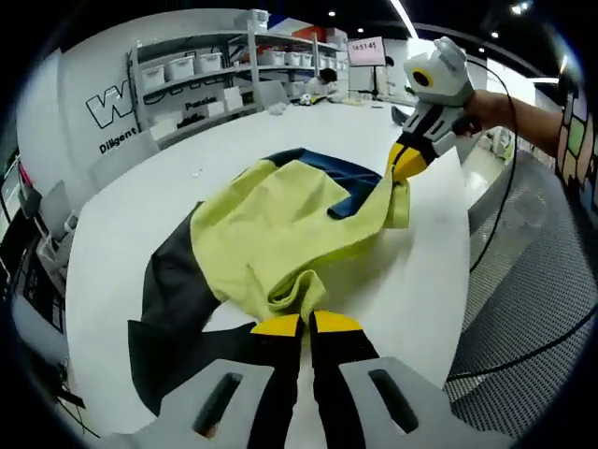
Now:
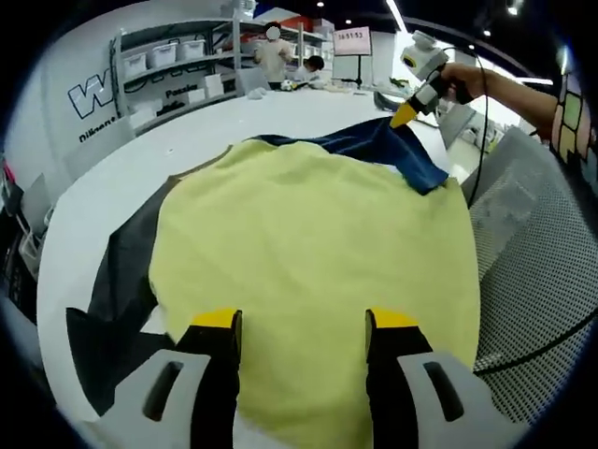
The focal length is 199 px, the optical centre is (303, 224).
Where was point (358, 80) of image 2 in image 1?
[374, 91]
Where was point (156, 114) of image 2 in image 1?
[177, 126]
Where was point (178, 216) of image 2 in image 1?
[219, 237]
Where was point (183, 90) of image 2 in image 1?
[202, 102]
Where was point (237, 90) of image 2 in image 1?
[256, 103]
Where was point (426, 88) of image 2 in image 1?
moved
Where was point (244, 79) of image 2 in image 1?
[262, 92]
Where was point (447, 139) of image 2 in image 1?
[463, 152]
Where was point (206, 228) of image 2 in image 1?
[247, 249]
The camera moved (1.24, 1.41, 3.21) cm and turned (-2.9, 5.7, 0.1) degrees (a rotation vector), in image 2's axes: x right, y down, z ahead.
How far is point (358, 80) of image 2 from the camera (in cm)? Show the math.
Same point in image 1: (374, 91)
Lens distortion: too large to triangulate
Depth by eye ≈ 176.1 cm
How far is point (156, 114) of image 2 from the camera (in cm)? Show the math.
Same point in image 1: (177, 126)
Lens distortion: too large to triangulate
Depth by eye ≈ 142.2 cm
